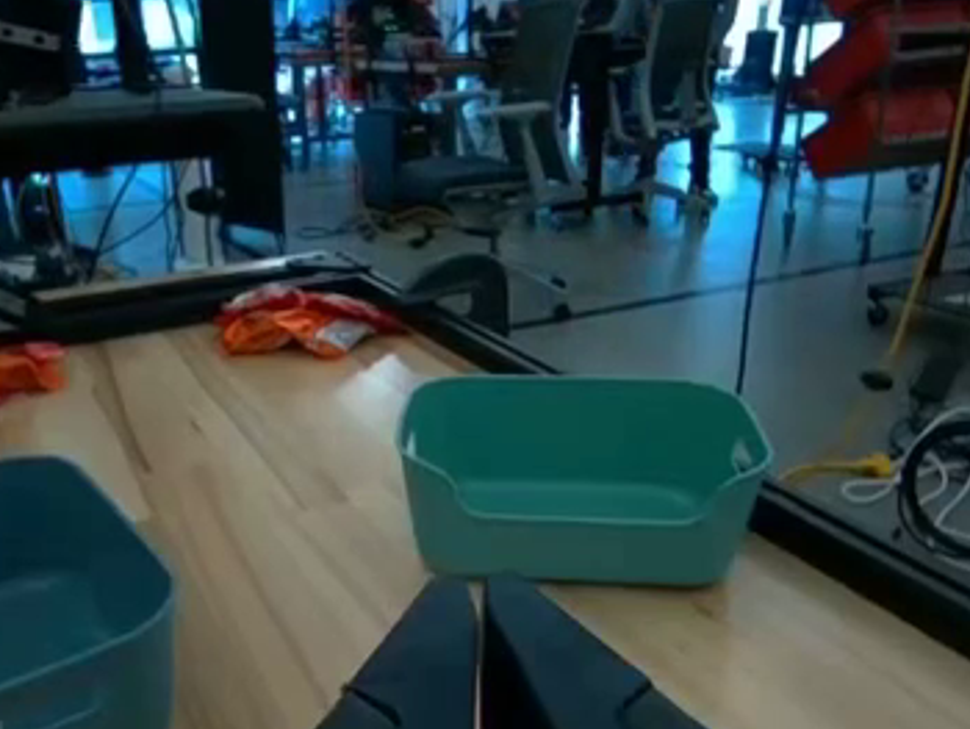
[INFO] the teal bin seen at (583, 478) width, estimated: 14 centimetres
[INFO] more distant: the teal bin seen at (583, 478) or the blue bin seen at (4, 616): The teal bin
